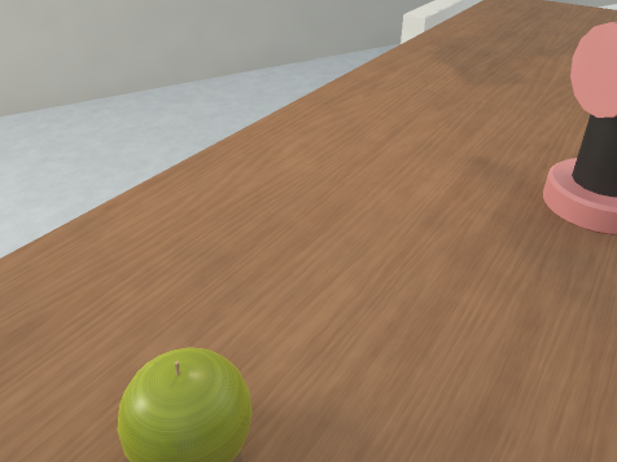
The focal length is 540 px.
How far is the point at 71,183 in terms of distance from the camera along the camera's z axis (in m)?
2.00

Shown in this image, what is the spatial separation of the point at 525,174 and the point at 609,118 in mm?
156

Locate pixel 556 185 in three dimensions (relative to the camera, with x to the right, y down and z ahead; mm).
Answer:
(280, -51, 599)

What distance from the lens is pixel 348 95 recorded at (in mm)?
904

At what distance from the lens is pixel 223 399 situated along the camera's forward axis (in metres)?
0.33

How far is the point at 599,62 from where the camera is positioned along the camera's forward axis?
0.52 metres

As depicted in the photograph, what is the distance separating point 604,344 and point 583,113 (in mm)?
520

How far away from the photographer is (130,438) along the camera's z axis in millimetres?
325

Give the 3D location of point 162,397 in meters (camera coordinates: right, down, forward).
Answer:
(-0.085, 0.097, 0.324)

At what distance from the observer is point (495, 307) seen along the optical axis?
49.0 centimetres

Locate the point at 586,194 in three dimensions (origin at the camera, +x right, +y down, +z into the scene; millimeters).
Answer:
(303, -40, 580)

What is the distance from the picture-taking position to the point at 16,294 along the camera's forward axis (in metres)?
0.51

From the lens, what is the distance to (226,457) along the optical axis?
1.099ft

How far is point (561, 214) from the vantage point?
0.60 m
